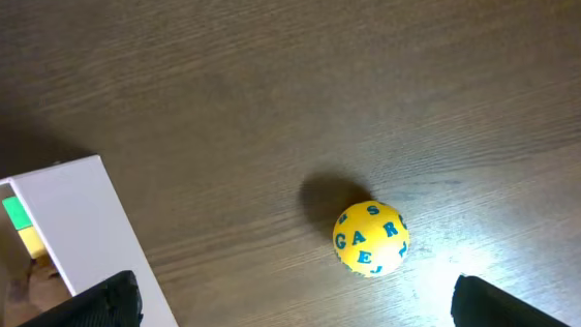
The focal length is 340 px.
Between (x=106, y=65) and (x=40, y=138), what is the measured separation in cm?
8.5

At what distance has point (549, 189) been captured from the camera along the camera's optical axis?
33.6cm

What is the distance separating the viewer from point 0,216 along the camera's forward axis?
0.980ft

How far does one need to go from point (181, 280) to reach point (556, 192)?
39.0cm

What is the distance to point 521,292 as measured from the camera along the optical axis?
13.84 inches

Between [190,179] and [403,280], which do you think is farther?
[403,280]

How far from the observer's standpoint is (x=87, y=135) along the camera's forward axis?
0.966 ft

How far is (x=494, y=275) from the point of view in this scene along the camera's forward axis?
1.134 ft

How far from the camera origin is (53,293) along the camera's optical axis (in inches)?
9.84

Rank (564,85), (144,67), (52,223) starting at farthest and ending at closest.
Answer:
1. (564,85)
2. (144,67)
3. (52,223)

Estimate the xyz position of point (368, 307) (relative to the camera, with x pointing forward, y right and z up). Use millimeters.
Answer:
(340, 80, -148)

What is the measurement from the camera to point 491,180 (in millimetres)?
329

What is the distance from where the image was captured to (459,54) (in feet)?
1.011

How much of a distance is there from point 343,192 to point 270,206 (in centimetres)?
7.1

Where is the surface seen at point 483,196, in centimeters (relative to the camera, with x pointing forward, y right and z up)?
(33.1, 19.5, -3.3)

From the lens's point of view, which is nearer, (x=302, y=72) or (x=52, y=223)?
(x=52, y=223)

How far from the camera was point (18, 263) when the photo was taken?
0.306 metres

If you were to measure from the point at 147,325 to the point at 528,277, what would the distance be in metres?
0.383

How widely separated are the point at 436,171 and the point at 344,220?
0.114 metres

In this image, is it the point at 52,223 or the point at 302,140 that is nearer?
the point at 52,223

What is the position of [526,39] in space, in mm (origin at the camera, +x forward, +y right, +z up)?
(311, 225, 118)

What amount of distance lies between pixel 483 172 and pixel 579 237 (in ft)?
0.457

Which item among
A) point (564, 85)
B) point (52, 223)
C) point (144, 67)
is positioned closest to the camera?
point (52, 223)
